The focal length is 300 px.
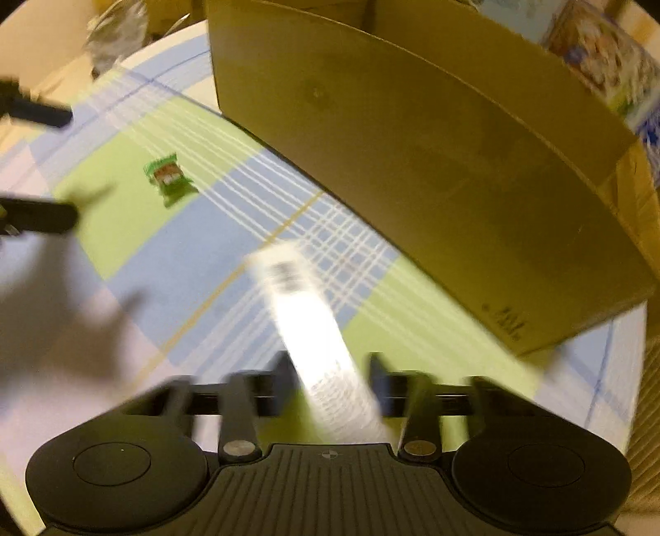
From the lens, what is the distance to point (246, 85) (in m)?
0.188

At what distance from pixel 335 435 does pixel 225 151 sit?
0.745 ft

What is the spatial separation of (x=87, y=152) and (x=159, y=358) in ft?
0.760

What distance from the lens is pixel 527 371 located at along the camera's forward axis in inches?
7.25

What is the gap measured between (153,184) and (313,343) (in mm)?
186

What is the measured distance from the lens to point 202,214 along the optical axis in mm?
202

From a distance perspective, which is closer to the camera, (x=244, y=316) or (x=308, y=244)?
(x=244, y=316)

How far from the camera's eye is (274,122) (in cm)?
20.0

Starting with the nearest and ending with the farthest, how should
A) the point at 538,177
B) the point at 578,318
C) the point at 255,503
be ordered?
the point at 255,503
the point at 538,177
the point at 578,318

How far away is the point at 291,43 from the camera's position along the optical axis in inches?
5.18

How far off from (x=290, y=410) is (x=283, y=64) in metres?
0.201

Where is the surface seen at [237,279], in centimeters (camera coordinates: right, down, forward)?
(-5.7, -0.4, 18.6)

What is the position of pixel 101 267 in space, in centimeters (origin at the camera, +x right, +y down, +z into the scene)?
(-16.0, -1.3, 17.3)

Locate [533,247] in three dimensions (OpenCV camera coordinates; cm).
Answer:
(9.6, -1.8, 12.3)

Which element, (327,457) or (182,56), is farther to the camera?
(182,56)

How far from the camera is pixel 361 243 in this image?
0.685 feet

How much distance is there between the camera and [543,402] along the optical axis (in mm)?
176

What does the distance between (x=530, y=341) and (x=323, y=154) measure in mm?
181

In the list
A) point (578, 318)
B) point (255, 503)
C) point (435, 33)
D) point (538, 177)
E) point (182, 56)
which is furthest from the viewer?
point (182, 56)

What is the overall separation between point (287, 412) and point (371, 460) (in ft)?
0.367

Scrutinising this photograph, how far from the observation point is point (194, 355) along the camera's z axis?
0.532ft

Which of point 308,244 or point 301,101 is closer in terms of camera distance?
point 301,101

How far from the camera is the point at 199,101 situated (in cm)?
25.5
